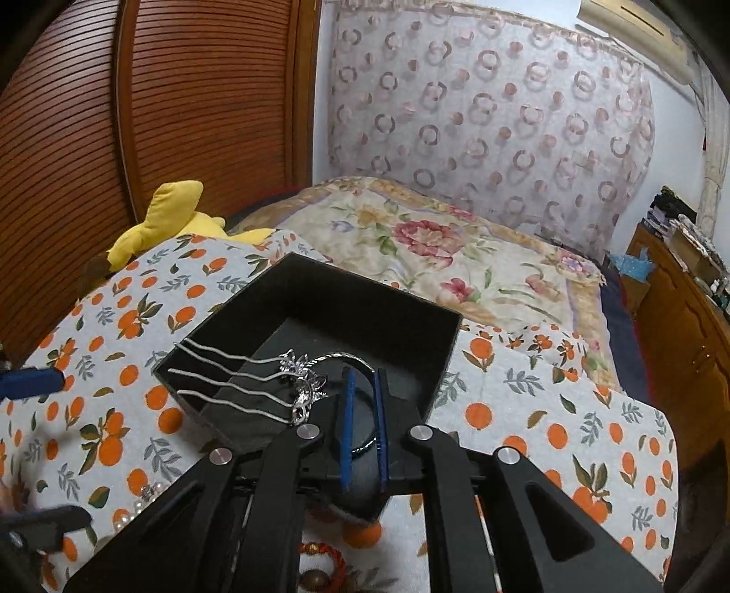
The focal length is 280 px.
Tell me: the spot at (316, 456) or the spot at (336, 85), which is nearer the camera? The spot at (316, 456).
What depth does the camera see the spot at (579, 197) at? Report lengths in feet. 4.3 ft.
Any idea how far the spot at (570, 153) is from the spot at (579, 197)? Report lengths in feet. 1.0 ft.
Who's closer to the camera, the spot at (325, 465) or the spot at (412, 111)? The spot at (325, 465).
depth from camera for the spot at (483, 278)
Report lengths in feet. 2.6 ft.
